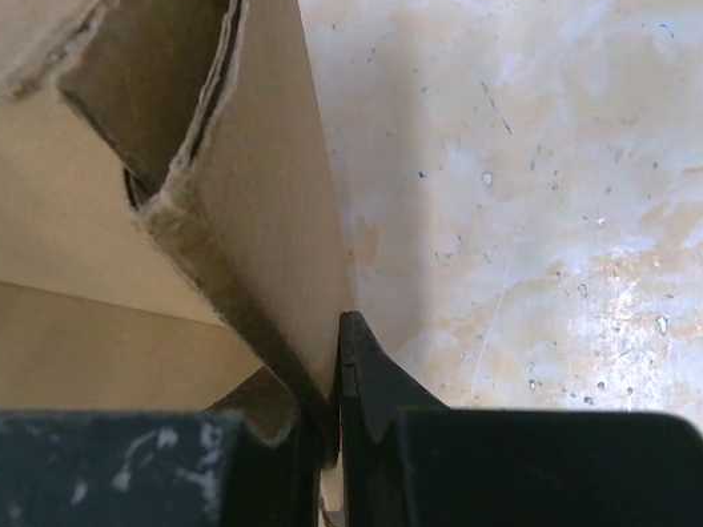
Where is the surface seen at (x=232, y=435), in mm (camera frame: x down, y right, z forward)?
(11, -8, 34)

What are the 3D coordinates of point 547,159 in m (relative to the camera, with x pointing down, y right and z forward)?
(-0.041, 0.076, 0.202)

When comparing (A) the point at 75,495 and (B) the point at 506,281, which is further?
(B) the point at 506,281

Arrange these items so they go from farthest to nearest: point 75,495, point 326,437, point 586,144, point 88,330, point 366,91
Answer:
1. point 88,330
2. point 366,91
3. point 586,144
4. point 326,437
5. point 75,495

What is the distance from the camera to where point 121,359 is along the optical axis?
0.236 meters

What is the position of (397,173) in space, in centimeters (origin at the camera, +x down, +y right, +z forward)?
(-3.7, 1.9, 21.7)

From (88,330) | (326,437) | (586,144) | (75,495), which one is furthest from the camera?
(88,330)

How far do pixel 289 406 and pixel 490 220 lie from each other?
0.147m

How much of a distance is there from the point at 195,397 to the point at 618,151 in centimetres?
19.7

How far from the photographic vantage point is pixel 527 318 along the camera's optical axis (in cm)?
20.5

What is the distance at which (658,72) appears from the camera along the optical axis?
0.192m

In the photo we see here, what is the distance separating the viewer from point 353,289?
0.727 ft

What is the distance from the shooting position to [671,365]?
0.193m

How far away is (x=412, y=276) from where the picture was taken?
0.216 meters

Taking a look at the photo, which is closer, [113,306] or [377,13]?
[377,13]

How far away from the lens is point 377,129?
219 mm

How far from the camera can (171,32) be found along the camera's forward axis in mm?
72

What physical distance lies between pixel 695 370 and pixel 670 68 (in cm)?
11.1

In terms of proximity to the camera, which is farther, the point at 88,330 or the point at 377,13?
the point at 88,330

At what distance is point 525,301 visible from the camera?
0.205 m

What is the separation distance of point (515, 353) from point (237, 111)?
0.165 m

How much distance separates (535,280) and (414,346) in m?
0.055

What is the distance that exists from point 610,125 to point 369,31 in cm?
10.4
